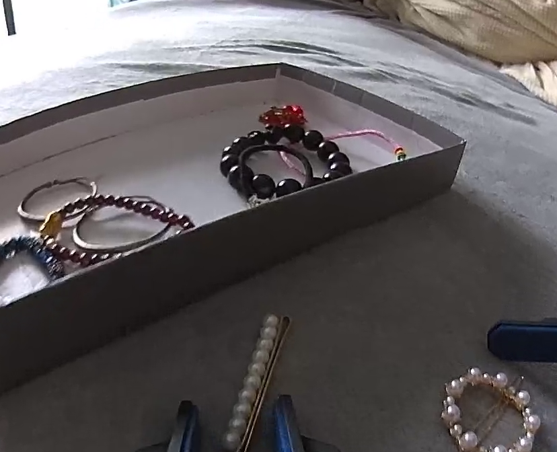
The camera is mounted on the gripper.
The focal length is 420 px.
How far into the scene is the grey jewelry box at <210, 278>, counting from the camera? Answer in cm. No need to be exact. Answer: 15 centimetres
Depth to the clip at <490, 422>, please. Answer in cm. No need to be exact. Answer: 12 centimetres
How far would I have to move to get from the straight pearl hairpin at <256, 385> to the clip at <490, 422> in a straight line? Answer in cm. No need to be exact. Answer: 9 centimetres
Looking at this photo, is the spot at <147, 148> farther from the camera than the spot at <398, 379>? (Y/N) Answer: Y
Depth check: which is nearer the camera, the straight pearl hairpin at <256, 385> or the spot at <37, 15>? Answer: the straight pearl hairpin at <256, 385>
